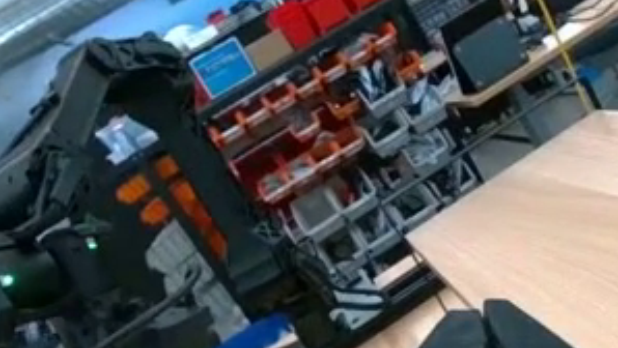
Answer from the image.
Estimate depth: the spot at pixel (380,63). (Unit: m) Return JSON. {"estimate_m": 2.44}
Compute the norm of the vector from the spot at pixel (492,266) to the spot at pixel (411,204). (Unit: m) Return JSON. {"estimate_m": 2.16}
Need depth of the spot at pixel (65,154) from the camera. (Unit: m) Return JSON. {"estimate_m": 0.56}
Need the closer of the spot at pixel (363,156) and the spot at pixel (73,127) to the camera. Return JSON. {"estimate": "spot at pixel (73,127)"}
What's the camera's distance to the spot at pixel (492,266) (m)? Return JSON. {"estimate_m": 0.39}
